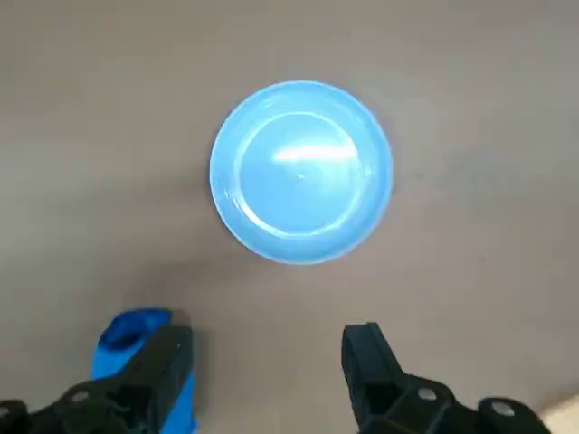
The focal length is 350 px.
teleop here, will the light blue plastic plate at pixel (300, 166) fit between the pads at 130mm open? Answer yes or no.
no
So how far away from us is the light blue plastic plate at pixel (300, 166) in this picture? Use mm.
approx. 390mm
